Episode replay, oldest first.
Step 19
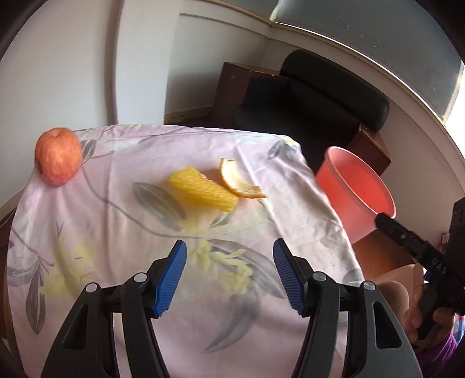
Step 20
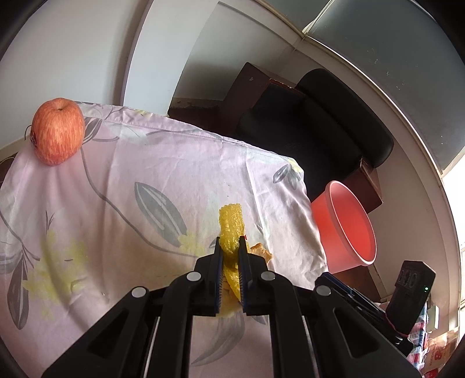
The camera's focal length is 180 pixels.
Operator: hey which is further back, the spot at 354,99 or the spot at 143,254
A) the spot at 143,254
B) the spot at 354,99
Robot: B)
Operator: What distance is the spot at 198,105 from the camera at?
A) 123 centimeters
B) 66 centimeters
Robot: A)
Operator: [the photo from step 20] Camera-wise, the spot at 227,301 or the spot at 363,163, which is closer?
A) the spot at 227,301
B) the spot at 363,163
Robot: A)
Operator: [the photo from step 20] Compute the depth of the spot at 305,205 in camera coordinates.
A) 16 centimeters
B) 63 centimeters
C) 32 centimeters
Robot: C)
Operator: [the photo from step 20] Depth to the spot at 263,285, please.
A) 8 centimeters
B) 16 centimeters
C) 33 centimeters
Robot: A)
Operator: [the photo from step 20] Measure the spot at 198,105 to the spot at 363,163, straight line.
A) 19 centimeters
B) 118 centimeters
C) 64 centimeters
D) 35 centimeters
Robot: B)
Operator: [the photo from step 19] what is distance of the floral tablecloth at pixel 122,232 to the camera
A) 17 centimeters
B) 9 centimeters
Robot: A)
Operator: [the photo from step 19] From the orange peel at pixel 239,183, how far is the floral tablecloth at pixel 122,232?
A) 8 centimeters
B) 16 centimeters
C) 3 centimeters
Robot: B)
